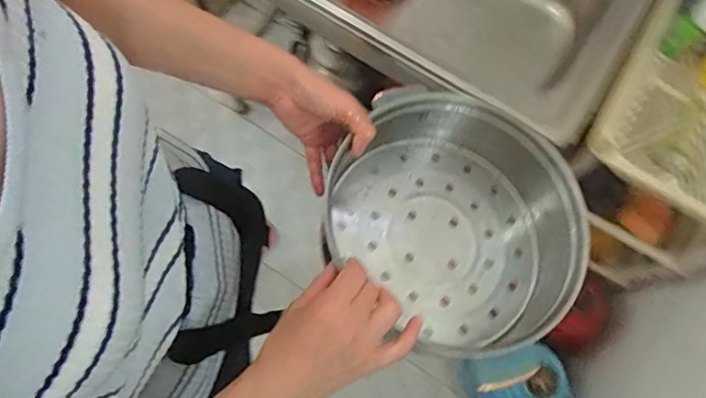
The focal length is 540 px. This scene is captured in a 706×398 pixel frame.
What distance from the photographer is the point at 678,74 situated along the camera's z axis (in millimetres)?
887

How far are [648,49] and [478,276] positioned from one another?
58.1cm

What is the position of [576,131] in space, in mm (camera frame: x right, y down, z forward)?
(422, -127, 1020)

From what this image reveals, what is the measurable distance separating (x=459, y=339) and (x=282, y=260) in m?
0.862

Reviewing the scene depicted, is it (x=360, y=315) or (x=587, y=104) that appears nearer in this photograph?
(x=360, y=315)

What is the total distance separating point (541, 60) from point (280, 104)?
2.192 feet

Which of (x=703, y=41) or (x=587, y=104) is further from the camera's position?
(x=587, y=104)

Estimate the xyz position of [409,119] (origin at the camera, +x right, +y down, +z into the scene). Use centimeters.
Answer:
(6.3, -8.8, 60.0)

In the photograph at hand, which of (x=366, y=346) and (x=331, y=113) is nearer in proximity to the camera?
(x=366, y=346)

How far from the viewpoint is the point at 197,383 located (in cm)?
50.8

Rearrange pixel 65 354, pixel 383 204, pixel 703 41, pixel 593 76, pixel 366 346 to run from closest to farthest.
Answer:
pixel 65 354
pixel 366 346
pixel 383 204
pixel 703 41
pixel 593 76

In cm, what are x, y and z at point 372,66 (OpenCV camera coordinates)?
(3.3, -22.4, 91.2)

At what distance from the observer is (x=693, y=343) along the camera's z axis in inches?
41.77

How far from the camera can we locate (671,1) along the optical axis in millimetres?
851

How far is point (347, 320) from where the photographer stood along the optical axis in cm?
40.9

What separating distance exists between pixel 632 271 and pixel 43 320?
1.136 meters

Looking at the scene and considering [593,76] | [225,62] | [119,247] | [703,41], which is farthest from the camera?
[593,76]

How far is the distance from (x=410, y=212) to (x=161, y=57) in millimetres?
299

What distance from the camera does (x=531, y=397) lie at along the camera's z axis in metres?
1.002

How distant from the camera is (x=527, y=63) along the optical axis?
1.015m

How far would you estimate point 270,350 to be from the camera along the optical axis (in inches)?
16.02

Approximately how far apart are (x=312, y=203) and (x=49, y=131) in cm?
116.0

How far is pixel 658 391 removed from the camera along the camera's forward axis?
1.062 meters
